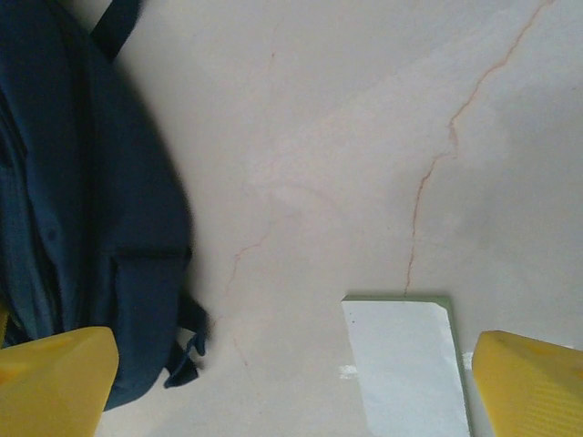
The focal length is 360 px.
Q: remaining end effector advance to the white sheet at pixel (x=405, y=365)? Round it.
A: About 5 centimeters.
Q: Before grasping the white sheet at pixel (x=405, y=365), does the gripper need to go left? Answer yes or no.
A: No
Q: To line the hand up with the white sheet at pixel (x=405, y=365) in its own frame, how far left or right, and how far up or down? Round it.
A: Right: 5 centimeters, down: 7 centimeters.
